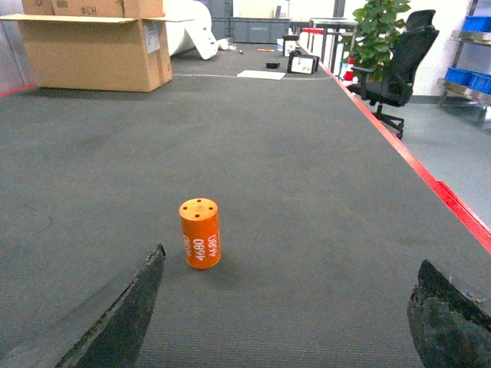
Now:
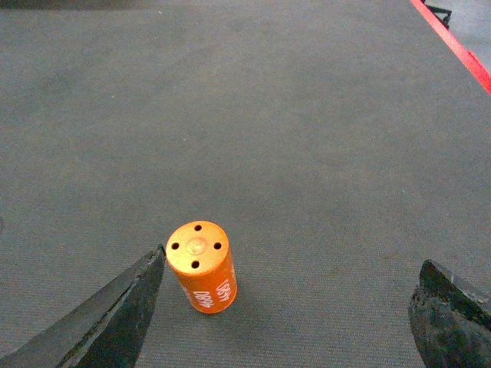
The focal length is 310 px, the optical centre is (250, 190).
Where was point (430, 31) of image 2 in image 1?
[366, 121]
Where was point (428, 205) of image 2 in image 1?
[354, 215]
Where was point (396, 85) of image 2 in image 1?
[339, 150]
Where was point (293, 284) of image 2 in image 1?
[259, 253]
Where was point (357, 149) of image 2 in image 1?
[309, 185]
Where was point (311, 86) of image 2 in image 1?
[279, 149]
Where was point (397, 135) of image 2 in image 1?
[337, 178]
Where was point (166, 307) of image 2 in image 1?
[171, 264]
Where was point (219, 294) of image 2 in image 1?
[209, 245]
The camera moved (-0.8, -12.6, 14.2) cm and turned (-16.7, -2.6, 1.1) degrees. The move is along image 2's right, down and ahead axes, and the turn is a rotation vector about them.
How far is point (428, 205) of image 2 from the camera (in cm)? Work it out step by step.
Same point in image 1: (354, 215)
Lens distortion: small
Corrected for the turn = (354, 215) rotated by (16.7, 2.6, -1.1) degrees = (372, 121)
Shift in y = 121 - 205 = -84 px
Pixels from centre = 121 - 190 = -69 px
Depth = (focal length * move down - pixels from centre * move ahead) / shift = (310 * (-12.6) - (-69) * 14.2) / (-84) = (-3906 - (-979.8)) / (-84) = -2926.2 / (-84) = 34.8 cm
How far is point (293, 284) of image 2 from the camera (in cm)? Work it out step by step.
Same point in image 1: (259, 253)
Lens distortion: small
Corrected for the turn = (259, 253) rotated by (16.7, 2.6, -1.1) degrees = (273, 161)
Shift in y = 161 - 284 = -123 px
Pixels from centre = 161 - 190 = -29 px
Depth = (focal length * move down - pixels from centre * move ahead) / shift = (310 * (-12.6) - (-29) * 14.2) / (-123) = (-3906 - (-411.8)) / (-123) = -3494.2 / (-123) = 28.4 cm
